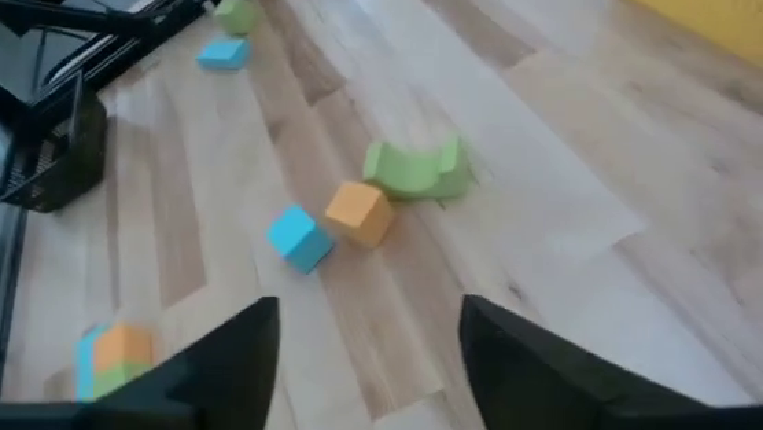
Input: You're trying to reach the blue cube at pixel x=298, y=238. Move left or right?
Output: Left
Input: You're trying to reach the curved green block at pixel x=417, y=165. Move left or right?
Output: Right
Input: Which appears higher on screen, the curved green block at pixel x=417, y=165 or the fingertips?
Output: The curved green block at pixel x=417, y=165
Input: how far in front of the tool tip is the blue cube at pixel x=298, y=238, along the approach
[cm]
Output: 17.4 centimetres
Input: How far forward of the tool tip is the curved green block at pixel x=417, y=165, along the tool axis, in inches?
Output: 7.7 inches
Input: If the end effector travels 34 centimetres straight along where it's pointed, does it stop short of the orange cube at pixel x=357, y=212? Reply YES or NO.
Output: NO
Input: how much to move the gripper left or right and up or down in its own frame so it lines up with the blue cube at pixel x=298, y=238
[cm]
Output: Left: 3.2 centimetres, down: 4.4 centimetres
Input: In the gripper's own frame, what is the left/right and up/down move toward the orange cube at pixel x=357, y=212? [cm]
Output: Right: 0.6 centimetres, down: 2.5 centimetres
